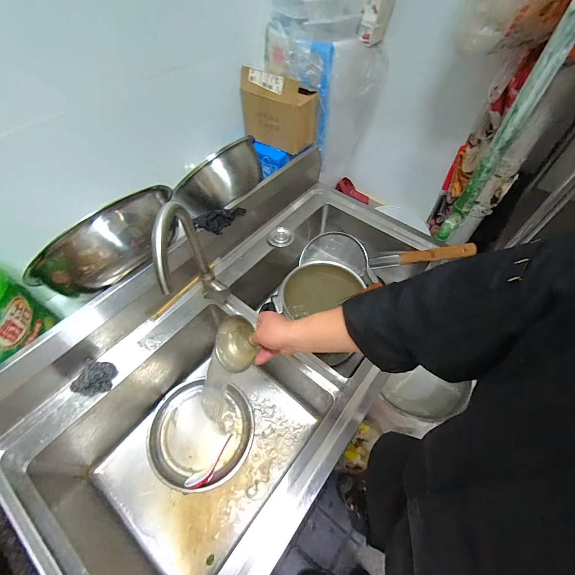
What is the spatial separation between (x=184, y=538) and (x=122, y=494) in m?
0.195

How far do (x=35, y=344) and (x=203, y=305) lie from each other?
35.9cm

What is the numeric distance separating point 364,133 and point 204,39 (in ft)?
2.252

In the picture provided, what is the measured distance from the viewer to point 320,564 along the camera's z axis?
1113 mm

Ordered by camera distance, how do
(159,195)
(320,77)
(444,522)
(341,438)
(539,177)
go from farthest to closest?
(539,177)
(320,77)
(159,195)
(341,438)
(444,522)

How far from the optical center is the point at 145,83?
4.040 ft

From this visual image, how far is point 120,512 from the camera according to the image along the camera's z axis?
28.67 inches

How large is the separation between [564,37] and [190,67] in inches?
45.80

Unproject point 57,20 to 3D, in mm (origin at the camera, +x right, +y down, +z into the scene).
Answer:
(-791, -919, 1006)

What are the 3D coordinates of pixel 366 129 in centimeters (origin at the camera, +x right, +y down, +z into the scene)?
(32.5, -65.0, 120.0)

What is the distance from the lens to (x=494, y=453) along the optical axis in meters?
0.245

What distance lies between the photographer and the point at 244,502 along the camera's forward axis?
2.449 feet

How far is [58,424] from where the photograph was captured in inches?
24.50

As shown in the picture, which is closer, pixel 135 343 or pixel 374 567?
pixel 135 343

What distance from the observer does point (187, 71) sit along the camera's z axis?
1.172 m

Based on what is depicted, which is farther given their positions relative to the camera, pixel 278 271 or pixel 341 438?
pixel 278 271

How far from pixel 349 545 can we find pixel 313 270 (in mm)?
1094

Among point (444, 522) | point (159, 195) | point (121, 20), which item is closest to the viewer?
point (444, 522)

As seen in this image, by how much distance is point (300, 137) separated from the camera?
1.037 metres

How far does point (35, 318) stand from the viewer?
626mm

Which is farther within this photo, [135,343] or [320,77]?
[320,77]

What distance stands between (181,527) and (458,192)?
142.1 centimetres

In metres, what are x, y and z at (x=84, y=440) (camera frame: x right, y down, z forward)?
(-0.478, 0.360, 0.688)
